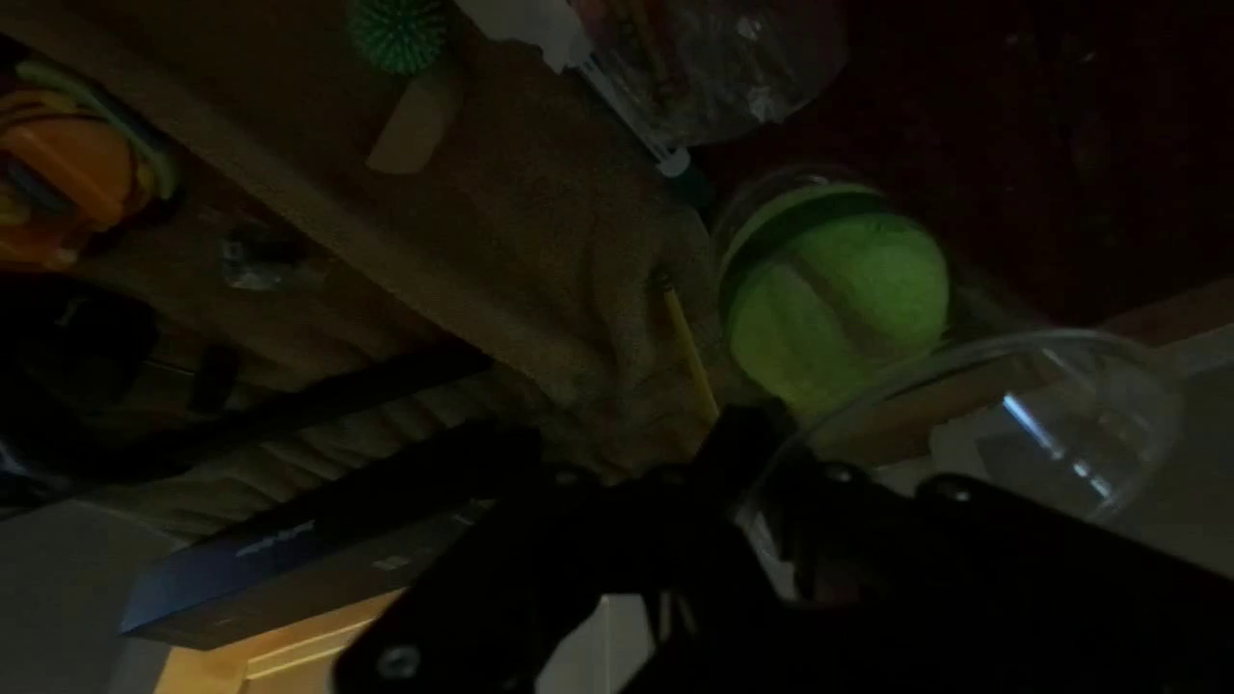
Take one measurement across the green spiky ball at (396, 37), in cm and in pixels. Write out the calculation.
True span ≈ 3.7 cm
Endpoints: (351, 37), (444, 37)
Span in pixels = 444 - 351 = 93 px
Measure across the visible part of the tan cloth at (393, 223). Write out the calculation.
True span ≈ 33.6 cm
Endpoints: (80, 271), (663, 183)
Span in pixels = √((663 - 80)² + (271 - 183)²) = 590 px
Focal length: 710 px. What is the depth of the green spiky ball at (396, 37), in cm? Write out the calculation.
Depth = focal length · true span / span in pixels = 710 · 3.7 / 93 = 28.2 cm
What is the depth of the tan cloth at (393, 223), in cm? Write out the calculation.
Depth = focal length · true span / span in pixels = 710 · 33.6 / 590 = 40.4 cm
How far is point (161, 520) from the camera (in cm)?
61.4
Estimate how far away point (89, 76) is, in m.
0.306
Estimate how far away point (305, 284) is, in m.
0.416
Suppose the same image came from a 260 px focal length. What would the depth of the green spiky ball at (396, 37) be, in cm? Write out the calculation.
Depth = focal length · true span / span in pixels = 260 · 3.7 / 93 = 10.3 cm
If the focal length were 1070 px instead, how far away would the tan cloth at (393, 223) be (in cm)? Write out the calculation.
Depth = focal length · true span / span in pixels = 1070 · 33.6 / 590 = 60.9 cm
